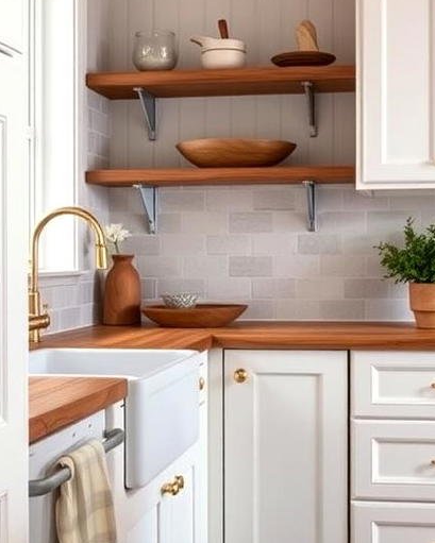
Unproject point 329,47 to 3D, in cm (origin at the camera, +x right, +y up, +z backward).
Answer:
(42, 84, -415)

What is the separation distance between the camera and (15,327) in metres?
1.74

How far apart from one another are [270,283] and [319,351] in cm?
71

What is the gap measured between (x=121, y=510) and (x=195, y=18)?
90.7 inches

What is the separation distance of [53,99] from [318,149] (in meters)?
1.00

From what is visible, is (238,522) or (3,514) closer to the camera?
(3,514)

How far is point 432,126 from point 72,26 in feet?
4.31

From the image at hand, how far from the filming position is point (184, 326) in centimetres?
387

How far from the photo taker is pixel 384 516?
3506 millimetres

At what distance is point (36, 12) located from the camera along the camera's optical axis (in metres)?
3.89

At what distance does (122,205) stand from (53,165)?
1.51ft

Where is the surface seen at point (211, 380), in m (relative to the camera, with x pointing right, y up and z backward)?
(-0.02, -0.35, -3.60)

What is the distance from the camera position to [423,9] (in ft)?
12.0

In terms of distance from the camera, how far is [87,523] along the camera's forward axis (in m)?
2.14

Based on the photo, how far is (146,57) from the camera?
405 centimetres

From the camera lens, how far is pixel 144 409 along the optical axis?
2.58 m

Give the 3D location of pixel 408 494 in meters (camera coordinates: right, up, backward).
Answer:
(0.60, -0.70, -3.49)

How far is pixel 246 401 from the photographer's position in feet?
11.7

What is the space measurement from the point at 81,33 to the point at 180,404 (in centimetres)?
163

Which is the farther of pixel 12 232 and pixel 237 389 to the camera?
pixel 237 389

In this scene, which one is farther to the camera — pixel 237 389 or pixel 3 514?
pixel 237 389
